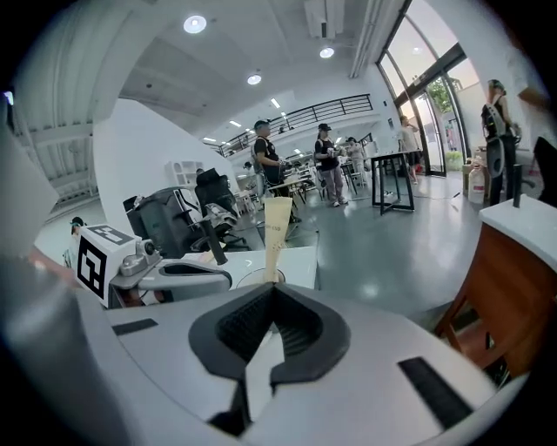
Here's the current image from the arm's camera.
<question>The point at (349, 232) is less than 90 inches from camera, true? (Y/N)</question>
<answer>Y</answer>
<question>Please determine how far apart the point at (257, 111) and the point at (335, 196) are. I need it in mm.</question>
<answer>5844 millimeters</answer>
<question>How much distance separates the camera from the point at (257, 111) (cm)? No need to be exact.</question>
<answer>518 centimeters</answer>
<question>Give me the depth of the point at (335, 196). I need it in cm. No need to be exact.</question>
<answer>234 centimeters</answer>
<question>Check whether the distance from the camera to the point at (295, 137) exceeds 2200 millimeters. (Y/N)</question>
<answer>Y</answer>
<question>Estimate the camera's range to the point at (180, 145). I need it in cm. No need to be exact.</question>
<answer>251 centimeters</answer>
